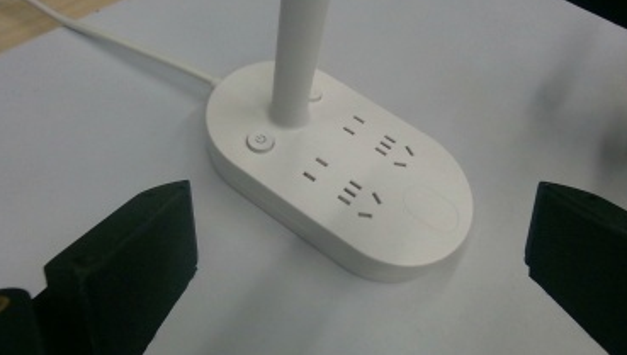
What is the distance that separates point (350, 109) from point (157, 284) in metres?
0.190

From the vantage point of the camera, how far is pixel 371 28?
34.2 centimetres

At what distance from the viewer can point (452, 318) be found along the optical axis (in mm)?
214

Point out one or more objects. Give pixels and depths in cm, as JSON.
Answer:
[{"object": "post", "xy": [301, 45], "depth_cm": 17.6}]

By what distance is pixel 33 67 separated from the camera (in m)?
0.261

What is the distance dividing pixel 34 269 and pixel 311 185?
0.494ft

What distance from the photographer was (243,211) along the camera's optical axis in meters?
0.229

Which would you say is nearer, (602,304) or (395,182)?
(602,304)

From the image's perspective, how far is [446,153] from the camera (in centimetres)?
23.7

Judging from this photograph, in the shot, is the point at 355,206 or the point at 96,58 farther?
the point at 96,58

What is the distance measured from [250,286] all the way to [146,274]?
0.140 m

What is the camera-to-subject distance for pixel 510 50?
358 millimetres

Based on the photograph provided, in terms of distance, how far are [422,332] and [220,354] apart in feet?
0.362

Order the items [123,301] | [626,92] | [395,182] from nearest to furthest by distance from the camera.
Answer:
1. [123,301]
2. [395,182]
3. [626,92]

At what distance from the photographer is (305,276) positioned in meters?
0.214

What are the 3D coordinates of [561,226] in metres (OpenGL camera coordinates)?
(0.055, -0.011, -0.079)

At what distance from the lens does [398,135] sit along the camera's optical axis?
239 mm

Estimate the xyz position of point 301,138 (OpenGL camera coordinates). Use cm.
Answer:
(-0.7, 2.4, -22.5)
